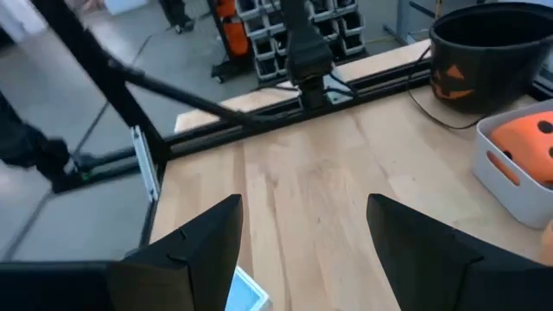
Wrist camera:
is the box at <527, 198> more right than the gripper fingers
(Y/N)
Y
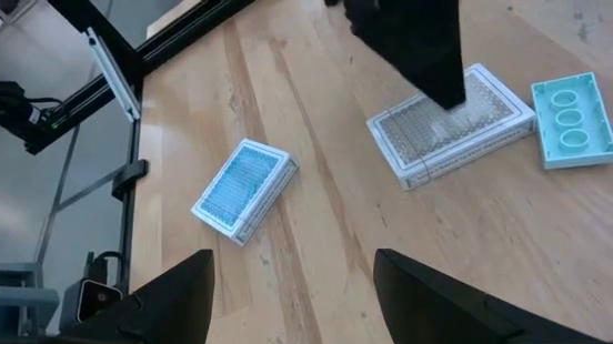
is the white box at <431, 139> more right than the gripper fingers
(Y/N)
Y
